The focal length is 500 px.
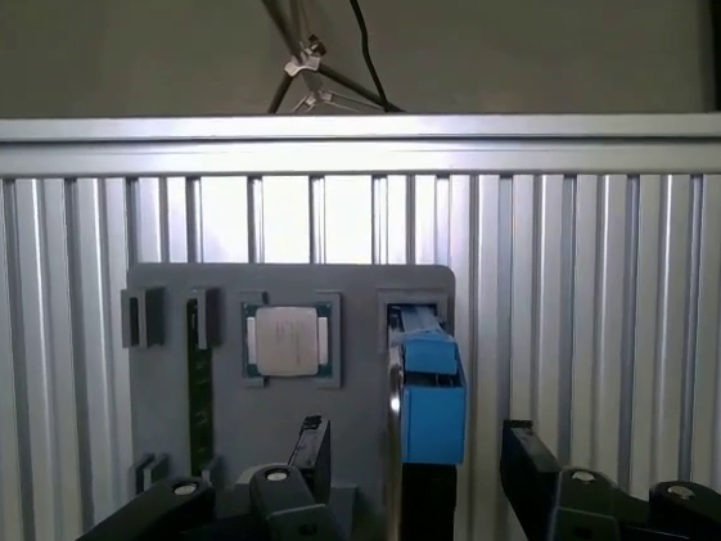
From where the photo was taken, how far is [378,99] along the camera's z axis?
957 millimetres

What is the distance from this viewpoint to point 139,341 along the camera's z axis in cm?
29.9

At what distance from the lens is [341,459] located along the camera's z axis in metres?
0.320

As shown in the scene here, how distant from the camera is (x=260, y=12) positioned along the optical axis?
108.8 centimetres

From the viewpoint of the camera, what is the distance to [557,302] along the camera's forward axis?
31.5 centimetres

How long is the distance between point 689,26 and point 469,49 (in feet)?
1.535

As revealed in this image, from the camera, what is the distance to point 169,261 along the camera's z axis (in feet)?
1.073

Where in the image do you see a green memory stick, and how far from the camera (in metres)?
(201,368), 0.305 metres

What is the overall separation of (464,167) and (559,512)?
0.256 meters

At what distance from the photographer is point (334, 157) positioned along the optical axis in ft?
1.041

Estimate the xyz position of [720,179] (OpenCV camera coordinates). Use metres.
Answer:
(0.227, -0.058, 0.307)

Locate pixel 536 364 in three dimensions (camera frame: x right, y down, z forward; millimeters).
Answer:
(114, 61, 320)

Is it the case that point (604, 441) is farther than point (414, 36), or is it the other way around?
point (414, 36)

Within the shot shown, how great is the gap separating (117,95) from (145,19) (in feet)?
0.572

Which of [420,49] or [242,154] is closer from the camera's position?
[242,154]

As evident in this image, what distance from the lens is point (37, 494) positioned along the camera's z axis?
339 mm

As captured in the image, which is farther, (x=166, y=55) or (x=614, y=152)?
(x=166, y=55)

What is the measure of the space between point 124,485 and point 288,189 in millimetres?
224
